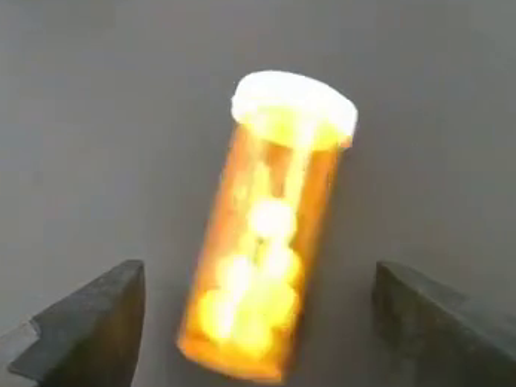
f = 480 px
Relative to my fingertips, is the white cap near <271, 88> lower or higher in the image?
higher

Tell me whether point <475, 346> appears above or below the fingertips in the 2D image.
below

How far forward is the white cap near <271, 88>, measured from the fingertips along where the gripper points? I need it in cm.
0.9

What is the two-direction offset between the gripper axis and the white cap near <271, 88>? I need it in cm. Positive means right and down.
[0.2, -4.4]

